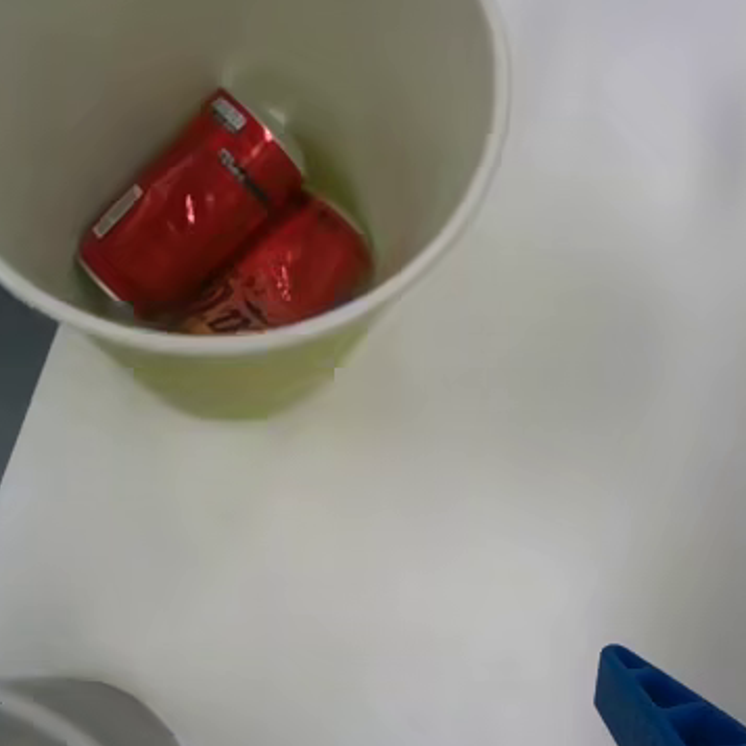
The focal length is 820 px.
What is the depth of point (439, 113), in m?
0.34
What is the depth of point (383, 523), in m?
0.49
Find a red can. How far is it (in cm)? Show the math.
Position in the image: (222, 176)
Endpoints: (111, 297), (267, 128)
Size in the image = √((267 − 111)² + (297 − 128)²) = 230 px
Actual size ≈ 11.6 cm
Depth = focal length × actual size / size in the image = 820 × 11.6 / 230 = 41.4 cm
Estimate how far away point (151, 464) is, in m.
0.49
